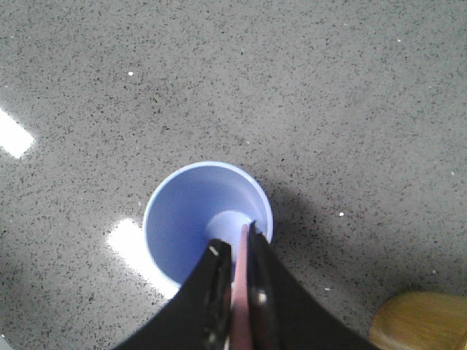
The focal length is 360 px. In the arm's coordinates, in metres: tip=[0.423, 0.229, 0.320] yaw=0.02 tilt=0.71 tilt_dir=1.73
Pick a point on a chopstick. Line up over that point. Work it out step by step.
Chopstick: at (241, 273)
Spot straight below the gripper: (268, 282)
Gap right in the image ≈ 0.001 m
Gap up in the image ≈ -0.003 m
Image right, in the arm's axes = (cos(yaw), sin(yaw)) = (cos(0.02), sin(0.02)) = (1.000, 0.020)
Image up, in the arm's axes = (-sin(yaw), cos(yaw)) = (-0.020, 1.000)
Move = gap right × image right + gap up × image up = 0.001 × (1.000, 0.020) + (-0.003) × (-0.020, 1.000) = (0.001, -0.003) m
New position = tip + move = (0.423, 0.229) + (0.001, -0.003) = (0.424, 0.226) m
Distance to move = √(0.001² + (-0.003)²) = 0.003 m
Lined up before the move (within 0.02 m)? 0.003 < 0.02, so yes
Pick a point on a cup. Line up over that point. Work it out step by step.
Cup: at (190, 219)
Spot straight below the gripper: (268, 282)
Gap right in the image ≈ -0.056 m
Gap up in the image ≈ 0.046 m
Image right, in the arm's axes = (cos(yaw), sin(yaw)) = (cos(0.02), sin(0.02)) = (1.000, 0.020)
Image up, in the arm's axes = (-sin(yaw), cos(yaw)) = (-0.020, 1.000)
Move = gap right × image right + gap up × image up = -0.056 × (1.000, 0.020) + 0.046 × (-0.020, 1.000) = (-0.057, 0.045) m
New position = tip + move = (0.423, 0.229) + (-0.057, 0.045) = (0.366, 0.274) m
Distance to move = √((-0.057)² + 0.045²) = 0.073 m
Lined up before the move (within 0.02 m)? 0.073 ≥ 0.02, so no
